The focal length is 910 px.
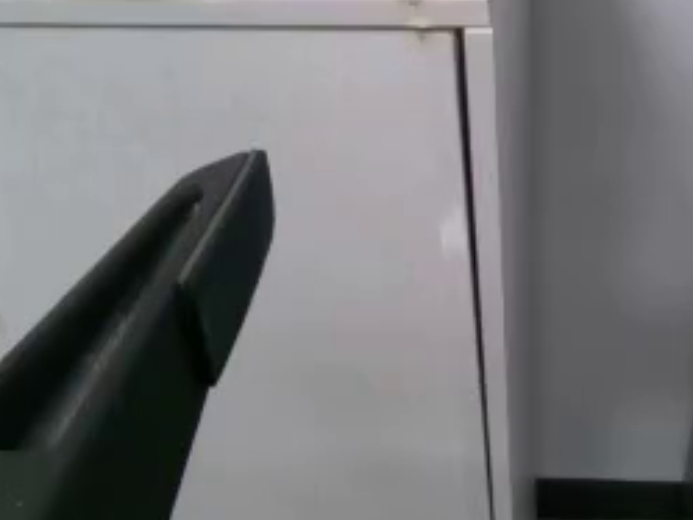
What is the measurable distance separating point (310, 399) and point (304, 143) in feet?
0.68

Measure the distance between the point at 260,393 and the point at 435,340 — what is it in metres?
0.13

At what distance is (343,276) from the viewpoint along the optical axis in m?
0.51

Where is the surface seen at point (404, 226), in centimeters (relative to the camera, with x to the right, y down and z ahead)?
(3.1, -1.7, 47.1)

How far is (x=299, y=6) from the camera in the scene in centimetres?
38.9

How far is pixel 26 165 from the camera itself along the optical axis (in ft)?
1.59

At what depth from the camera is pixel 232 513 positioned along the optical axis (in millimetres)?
726

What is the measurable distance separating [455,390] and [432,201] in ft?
0.51

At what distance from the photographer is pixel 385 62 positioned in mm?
402

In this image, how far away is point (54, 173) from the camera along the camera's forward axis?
1.591ft

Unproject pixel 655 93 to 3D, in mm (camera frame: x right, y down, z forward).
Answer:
(267, -146, 755)

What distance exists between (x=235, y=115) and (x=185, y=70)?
0.097 ft

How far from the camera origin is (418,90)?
41.0 centimetres

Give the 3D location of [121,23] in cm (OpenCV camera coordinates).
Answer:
(-9.3, -10.1, 41.3)

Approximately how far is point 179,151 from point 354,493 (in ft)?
1.04

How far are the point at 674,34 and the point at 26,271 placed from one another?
0.51m

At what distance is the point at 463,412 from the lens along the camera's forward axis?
0.58 meters

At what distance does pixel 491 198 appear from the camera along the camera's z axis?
1.475ft
